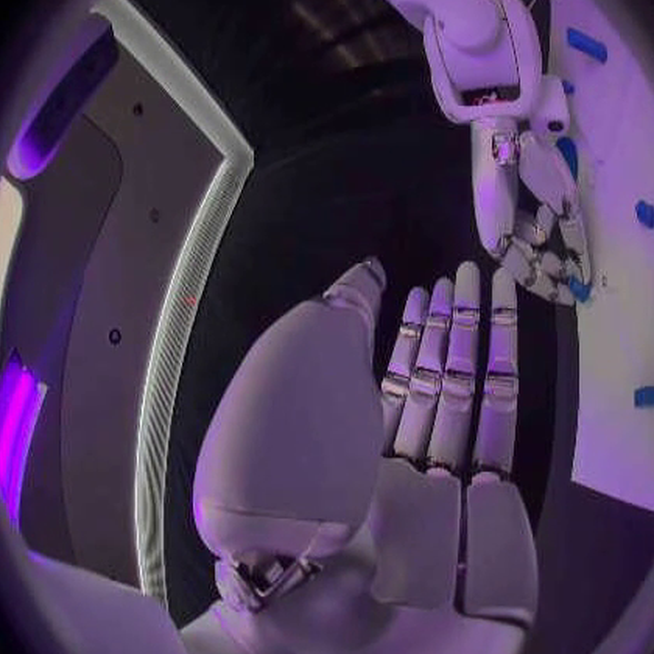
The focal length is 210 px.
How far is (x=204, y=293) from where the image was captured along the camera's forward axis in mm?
1235

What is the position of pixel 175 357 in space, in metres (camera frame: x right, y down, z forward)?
(-0.949, 0.144, 1.130)

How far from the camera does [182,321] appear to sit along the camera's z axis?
3.837 ft

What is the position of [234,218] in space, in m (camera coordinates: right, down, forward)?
(-0.643, -0.590, 1.314)

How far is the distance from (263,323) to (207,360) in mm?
429

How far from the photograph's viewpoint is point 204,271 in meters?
1.26

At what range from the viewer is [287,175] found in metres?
1.14

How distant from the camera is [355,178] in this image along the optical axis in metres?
0.85

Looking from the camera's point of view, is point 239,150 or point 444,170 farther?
point 239,150

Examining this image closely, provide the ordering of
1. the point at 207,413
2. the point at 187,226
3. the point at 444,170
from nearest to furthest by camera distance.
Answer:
the point at 444,170
the point at 207,413
the point at 187,226

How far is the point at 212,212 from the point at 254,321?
859mm

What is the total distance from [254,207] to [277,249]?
44.9 cm

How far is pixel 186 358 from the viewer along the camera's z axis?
3.807ft

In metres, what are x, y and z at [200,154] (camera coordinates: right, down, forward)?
(-0.910, -0.956, 1.161)

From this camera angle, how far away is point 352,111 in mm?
1032

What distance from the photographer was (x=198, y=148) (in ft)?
3.74

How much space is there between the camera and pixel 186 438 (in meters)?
0.98

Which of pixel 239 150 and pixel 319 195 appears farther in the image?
pixel 239 150

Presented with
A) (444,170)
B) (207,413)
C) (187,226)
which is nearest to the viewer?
(444,170)

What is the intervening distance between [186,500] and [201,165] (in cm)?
168.0

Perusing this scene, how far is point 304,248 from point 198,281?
82.1 cm

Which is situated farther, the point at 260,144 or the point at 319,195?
the point at 260,144

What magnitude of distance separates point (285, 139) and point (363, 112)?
601 millimetres
